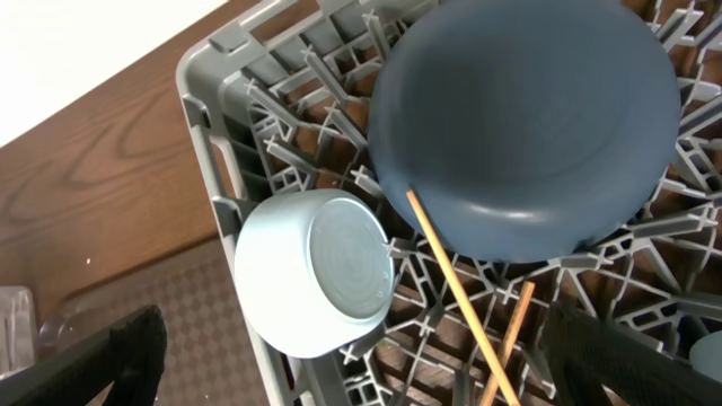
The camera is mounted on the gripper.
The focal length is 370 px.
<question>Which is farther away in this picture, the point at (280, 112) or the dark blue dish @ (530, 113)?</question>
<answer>That would be the point at (280, 112).</answer>
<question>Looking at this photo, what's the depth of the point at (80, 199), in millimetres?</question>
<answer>I'd estimate 450 mm.</answer>
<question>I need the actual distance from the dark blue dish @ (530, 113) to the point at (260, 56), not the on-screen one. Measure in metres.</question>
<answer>About 0.239 m.</answer>
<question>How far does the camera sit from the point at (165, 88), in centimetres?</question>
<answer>Depth: 43.6 cm.</answer>
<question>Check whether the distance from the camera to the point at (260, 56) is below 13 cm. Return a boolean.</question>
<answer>False</answer>
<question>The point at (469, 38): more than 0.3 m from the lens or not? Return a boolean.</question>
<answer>False</answer>
